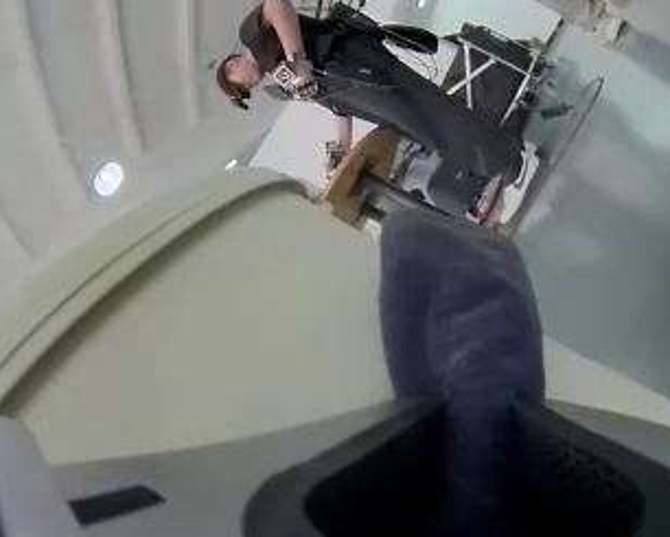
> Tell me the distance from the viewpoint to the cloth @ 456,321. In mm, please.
107 mm
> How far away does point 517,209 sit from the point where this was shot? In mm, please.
1220 mm
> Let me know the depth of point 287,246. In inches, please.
6.5 in
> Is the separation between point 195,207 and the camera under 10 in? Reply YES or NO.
YES
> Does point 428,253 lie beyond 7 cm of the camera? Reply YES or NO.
YES
